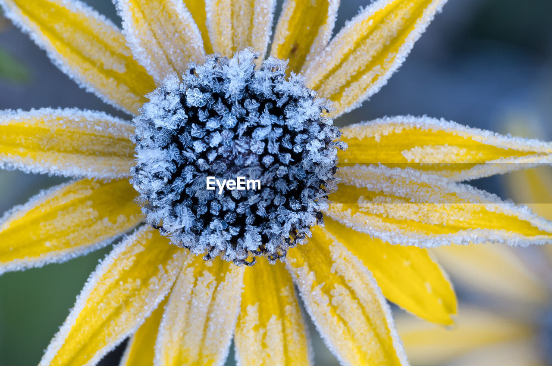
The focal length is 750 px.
how far apart the point at (424,167) and the out-of-focus yellow petal at (402,273)
Tell me briefly.
Around 0.9cm.
Distance of the out-of-focus yellow petal at (402,273) from camera < 10cm? (Y/N)
Y.
If you measured straight from the point at (366,206) to the point at (502,221) with a ruler, what would you get? Answer in a sentence.
My estimate is 0.9cm.
Guess how far the point at (366,206) is from the lens. Answer in a sentence.
It's 5.4cm away.
